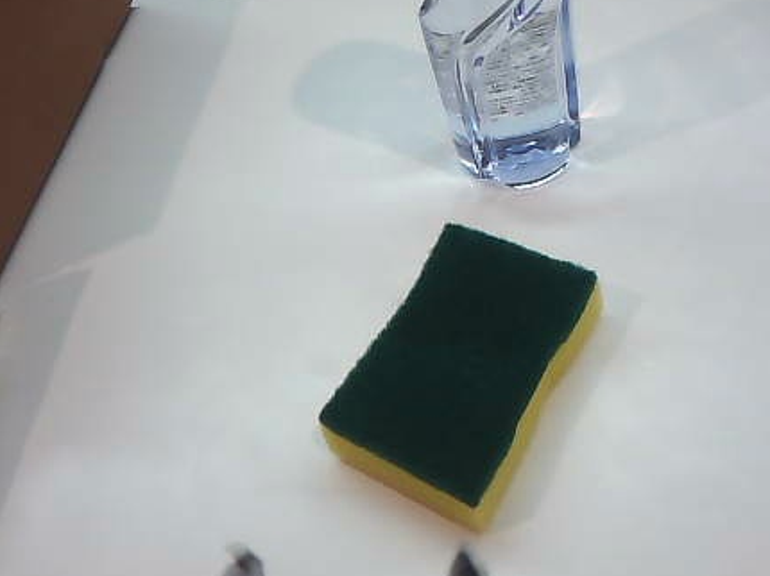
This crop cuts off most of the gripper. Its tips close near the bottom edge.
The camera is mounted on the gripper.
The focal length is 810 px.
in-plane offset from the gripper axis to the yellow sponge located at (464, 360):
right 0.6 inches, then down 4.6 inches
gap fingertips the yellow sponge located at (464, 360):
8.4 inches
